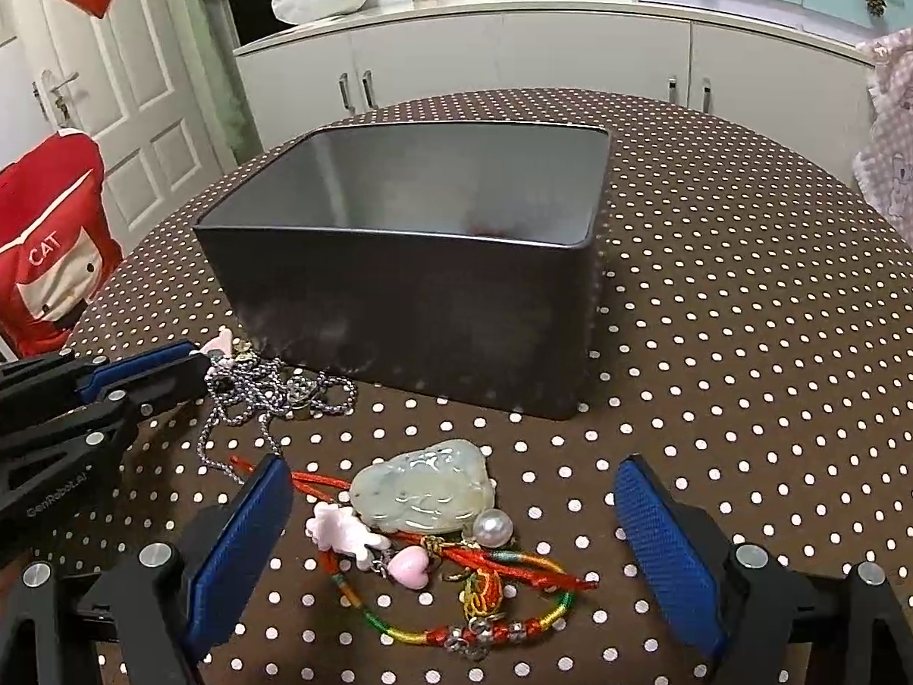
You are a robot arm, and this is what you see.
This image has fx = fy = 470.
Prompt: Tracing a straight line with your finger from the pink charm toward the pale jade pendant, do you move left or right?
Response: right

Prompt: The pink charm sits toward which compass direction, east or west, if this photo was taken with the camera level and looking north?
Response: west

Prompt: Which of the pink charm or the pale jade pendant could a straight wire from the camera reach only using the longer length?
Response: the pink charm

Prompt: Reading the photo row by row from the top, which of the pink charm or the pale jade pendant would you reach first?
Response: the pink charm

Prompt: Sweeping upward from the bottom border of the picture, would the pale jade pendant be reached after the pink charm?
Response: no

